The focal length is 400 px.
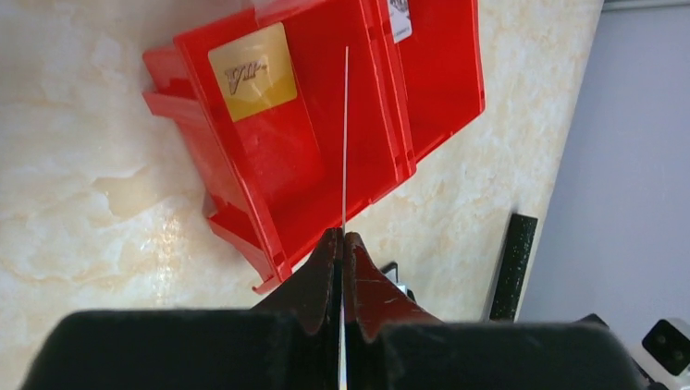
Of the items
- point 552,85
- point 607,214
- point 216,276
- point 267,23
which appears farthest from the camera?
point 607,214

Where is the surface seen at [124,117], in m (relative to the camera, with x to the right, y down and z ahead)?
(-0.125, -0.044, 0.224)

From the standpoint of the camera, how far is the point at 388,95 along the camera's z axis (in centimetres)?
26.1

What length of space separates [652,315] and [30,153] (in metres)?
0.922

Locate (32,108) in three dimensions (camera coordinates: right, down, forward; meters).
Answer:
(-0.154, -0.043, 0.193)

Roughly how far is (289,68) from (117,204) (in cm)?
14.7

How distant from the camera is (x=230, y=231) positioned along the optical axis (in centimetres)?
24.5

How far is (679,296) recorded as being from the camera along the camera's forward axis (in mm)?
701

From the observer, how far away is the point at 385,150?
11.03 inches

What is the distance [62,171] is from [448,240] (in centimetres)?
43.7

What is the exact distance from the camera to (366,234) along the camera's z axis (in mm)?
405

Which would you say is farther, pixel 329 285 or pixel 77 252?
pixel 77 252

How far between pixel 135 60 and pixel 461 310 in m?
0.550

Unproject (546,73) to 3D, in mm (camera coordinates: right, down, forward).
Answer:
(323, -196, 639)

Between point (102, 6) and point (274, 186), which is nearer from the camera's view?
point (102, 6)

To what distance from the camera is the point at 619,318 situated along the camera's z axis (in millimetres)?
758

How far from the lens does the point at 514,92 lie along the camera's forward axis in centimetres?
57.4

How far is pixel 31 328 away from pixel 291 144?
19.6 cm

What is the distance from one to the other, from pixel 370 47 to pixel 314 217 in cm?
13.2

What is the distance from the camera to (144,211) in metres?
0.244

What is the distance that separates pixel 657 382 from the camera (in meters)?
0.391

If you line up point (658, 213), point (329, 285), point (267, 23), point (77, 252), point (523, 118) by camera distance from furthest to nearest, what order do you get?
point (658, 213) > point (523, 118) > point (77, 252) > point (267, 23) > point (329, 285)

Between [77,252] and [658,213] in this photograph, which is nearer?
[77,252]
